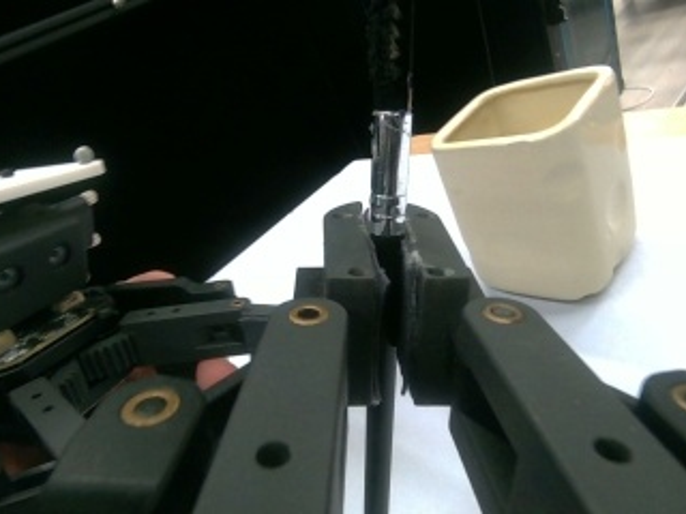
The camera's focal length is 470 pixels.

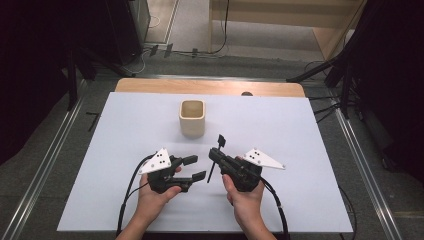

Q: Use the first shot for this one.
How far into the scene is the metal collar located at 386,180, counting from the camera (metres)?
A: Around 0.10 m
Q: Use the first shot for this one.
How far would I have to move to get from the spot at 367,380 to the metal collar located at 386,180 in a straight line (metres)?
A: Around 0.04 m
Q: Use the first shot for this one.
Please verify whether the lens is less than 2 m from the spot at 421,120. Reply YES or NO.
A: YES
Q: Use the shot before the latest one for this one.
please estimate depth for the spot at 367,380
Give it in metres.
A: Around 0.09 m
